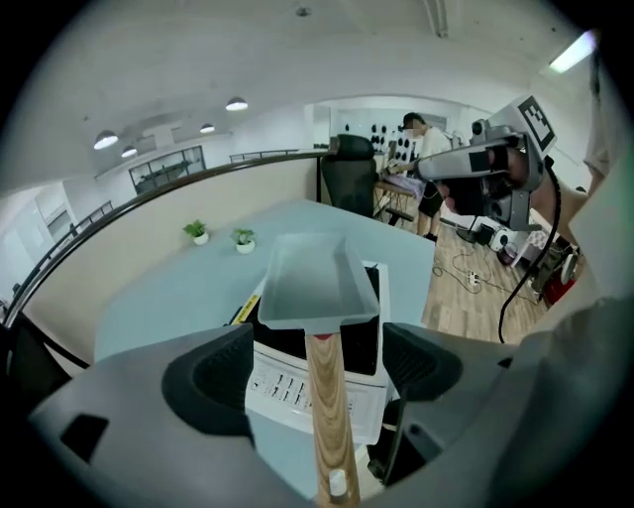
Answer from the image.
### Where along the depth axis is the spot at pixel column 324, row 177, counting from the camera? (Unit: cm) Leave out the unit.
91.2

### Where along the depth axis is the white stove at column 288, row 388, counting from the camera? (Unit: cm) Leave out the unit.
14.2

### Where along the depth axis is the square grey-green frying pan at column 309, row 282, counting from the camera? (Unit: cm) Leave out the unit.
26.0

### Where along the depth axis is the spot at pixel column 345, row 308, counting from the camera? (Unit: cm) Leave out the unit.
22.4

